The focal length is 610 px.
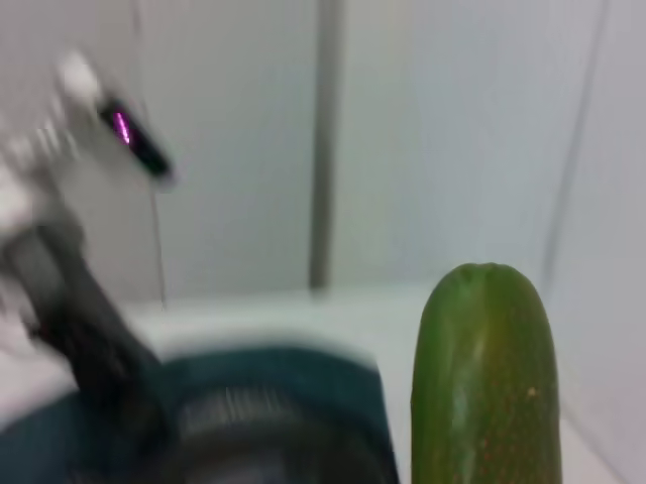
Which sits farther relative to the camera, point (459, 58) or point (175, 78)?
point (175, 78)

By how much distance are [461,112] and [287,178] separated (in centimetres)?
52.5

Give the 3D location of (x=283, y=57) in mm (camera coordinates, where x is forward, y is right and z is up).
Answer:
(1065, -81, 323)

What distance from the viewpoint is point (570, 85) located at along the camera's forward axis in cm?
51.8

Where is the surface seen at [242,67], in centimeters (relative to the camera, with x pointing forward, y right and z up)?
(106.2, -15.1, 30.7)

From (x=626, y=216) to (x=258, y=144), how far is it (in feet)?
2.511

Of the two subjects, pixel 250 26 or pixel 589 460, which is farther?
pixel 250 26

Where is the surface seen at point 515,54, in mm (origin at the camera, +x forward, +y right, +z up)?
(589, 177, 181)

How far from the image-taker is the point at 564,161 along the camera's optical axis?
0.535 metres

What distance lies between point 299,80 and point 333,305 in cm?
50.8

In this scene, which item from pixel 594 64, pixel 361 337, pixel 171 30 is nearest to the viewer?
pixel 594 64

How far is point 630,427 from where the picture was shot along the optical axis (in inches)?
19.90

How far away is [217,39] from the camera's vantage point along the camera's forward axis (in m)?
1.036

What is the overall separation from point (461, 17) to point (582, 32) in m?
0.206

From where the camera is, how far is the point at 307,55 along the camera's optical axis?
1.067 metres

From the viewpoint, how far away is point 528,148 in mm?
583

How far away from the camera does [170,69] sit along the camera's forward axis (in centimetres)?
104.7

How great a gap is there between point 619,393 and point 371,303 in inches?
11.93

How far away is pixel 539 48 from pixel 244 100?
641 millimetres

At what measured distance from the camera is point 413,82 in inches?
32.05

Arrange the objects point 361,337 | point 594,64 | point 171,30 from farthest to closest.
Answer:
point 171,30, point 361,337, point 594,64

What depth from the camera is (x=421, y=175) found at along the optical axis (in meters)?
0.821

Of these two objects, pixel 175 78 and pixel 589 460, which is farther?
pixel 175 78
